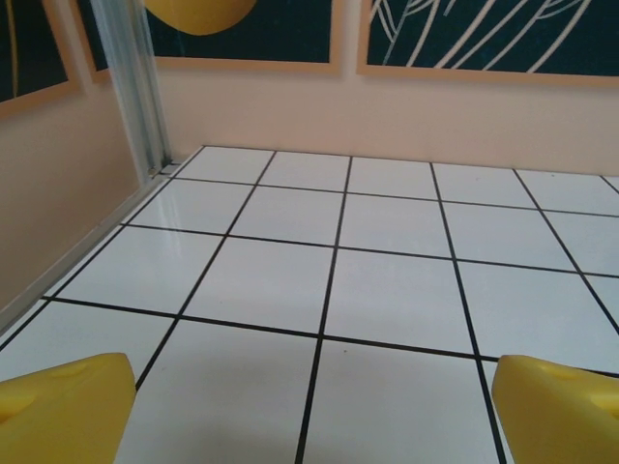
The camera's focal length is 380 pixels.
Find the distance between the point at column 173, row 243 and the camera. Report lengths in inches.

13.3

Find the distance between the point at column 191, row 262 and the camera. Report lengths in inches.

12.4

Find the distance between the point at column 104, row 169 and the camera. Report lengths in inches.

17.6

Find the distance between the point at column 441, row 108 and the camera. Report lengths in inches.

17.6

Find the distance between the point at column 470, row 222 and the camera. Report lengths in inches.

14.5

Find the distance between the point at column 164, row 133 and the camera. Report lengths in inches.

20.5

